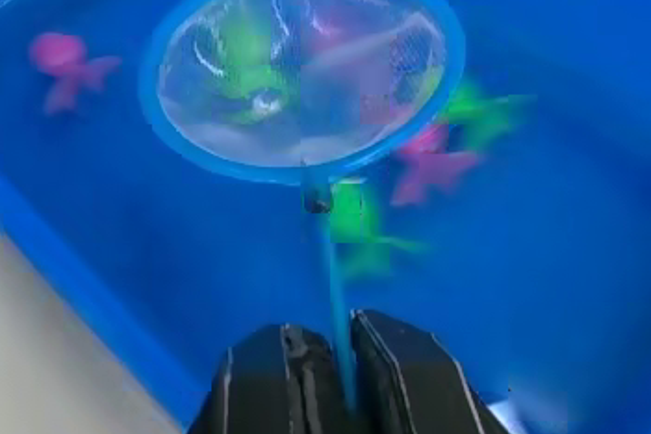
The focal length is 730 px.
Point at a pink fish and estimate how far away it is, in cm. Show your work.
Position in the image: (58, 54)
Edge pixels: (48, 74), (114, 56)
Apparent size = sqrt((114 - 48)^2 + (74 - 56)^2) = 68 px
Actual size: about 2.8 cm
Depth = focal length * actual size / apparent size = 730 * 2.8 / 68 = 30.1 cm
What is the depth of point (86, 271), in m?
0.193
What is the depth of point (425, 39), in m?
0.173
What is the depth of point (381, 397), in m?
0.071
